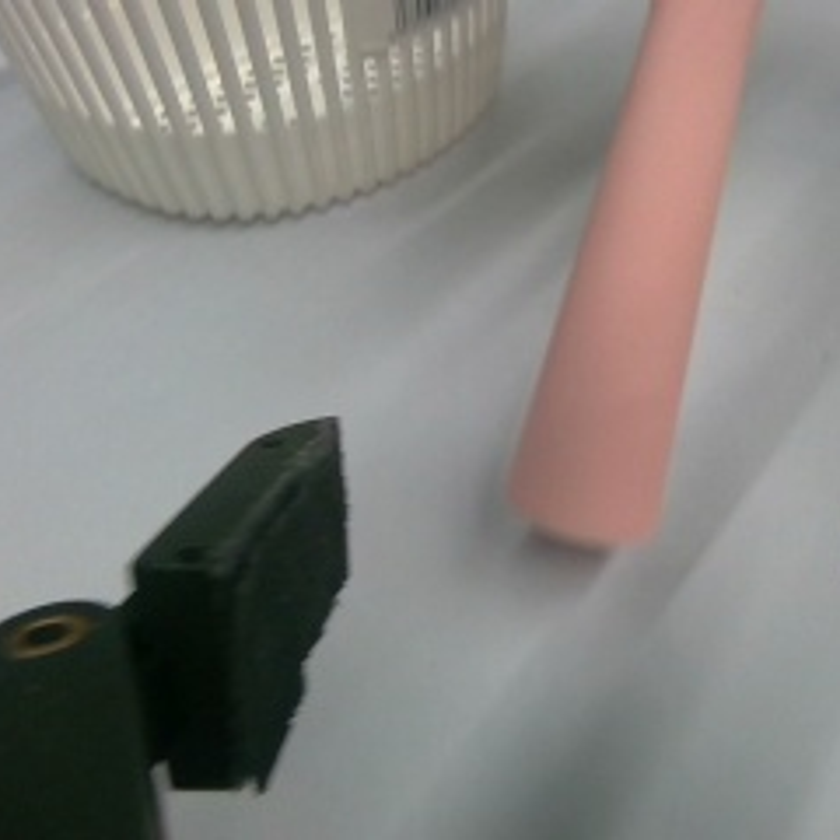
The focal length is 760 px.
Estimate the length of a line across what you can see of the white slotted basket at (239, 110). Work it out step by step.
Physical size ≈ 12.5 cm
Opposite edges: (40, 110), (481, 110)
Apparent size = 481 - 40 = 441 px
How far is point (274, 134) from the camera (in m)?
0.20
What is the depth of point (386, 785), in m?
0.14
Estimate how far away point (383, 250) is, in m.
0.22
